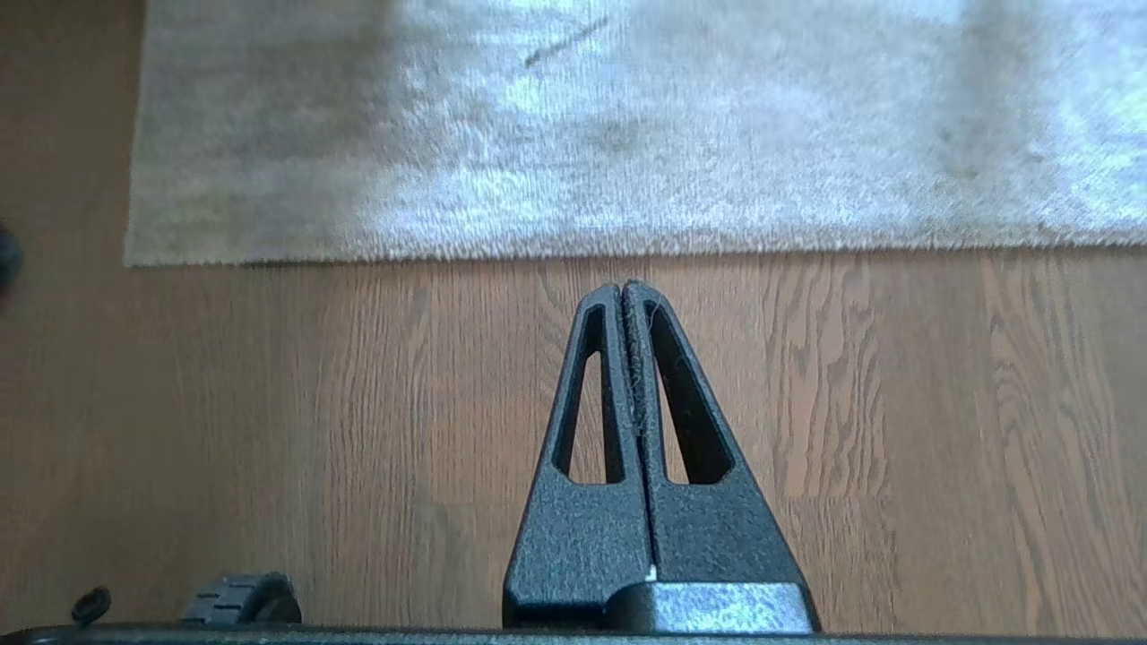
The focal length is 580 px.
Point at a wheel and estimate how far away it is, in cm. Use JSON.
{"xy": [240, 598], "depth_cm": 50.4}
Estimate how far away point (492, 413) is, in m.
0.62
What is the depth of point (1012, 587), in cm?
58.7
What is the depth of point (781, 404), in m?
0.61
